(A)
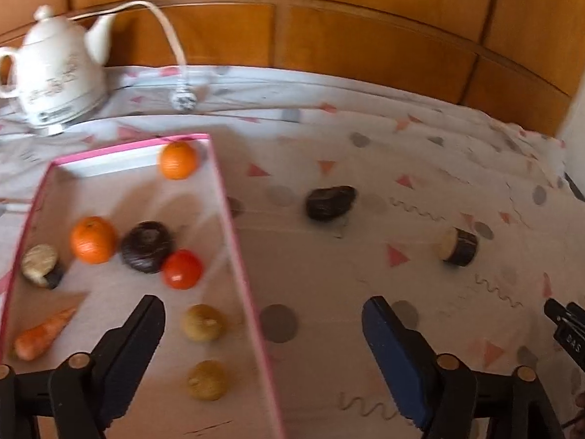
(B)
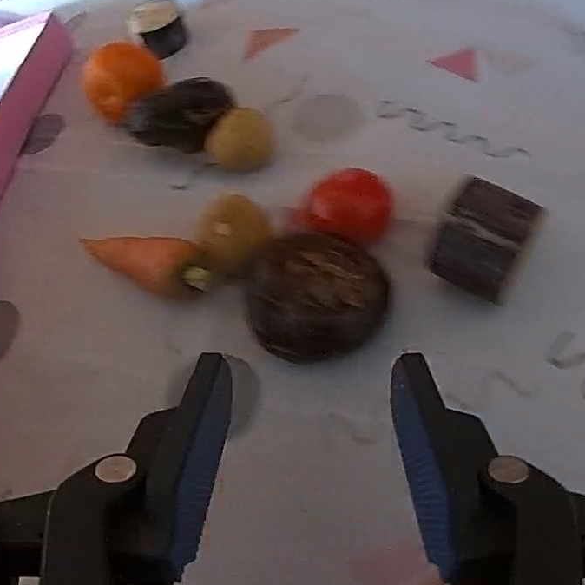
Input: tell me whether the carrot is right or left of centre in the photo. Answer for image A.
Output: left
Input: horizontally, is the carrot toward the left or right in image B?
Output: left
